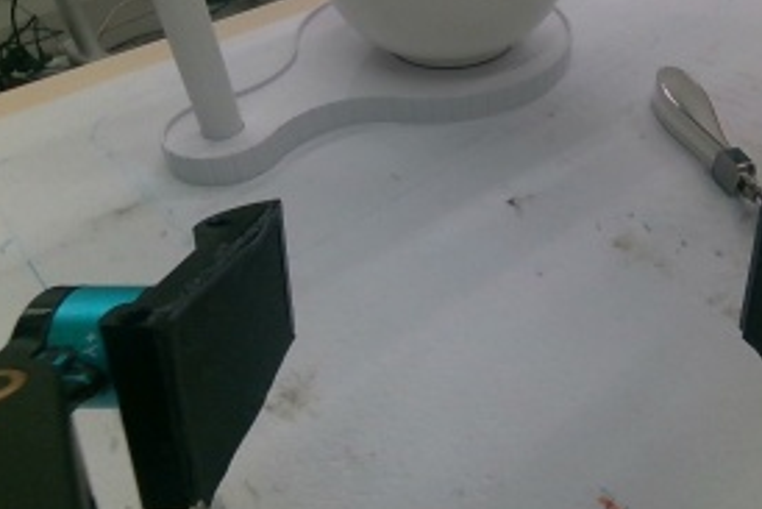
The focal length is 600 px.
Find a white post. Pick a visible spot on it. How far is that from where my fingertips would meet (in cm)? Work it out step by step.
Where the fingertips would meet: at (519, 261), depth: about 11.2 cm
White post: at (201, 43), depth: about 26.1 cm
Forward = object depth - fingertip depth = 26.1 - 11.2 = 14.9 cm
Right of the fingertips: about -12.4 cm
Down from the fingertips: about -8.6 cm
Straight-line distance = sqrt(forward^2 + right^2 + down^2) = sqrt(14.9^2 + (-12.4)^2 + (-8.6)^2) = 21.2 cm
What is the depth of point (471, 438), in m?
0.19
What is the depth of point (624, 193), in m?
0.27
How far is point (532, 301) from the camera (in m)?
0.23
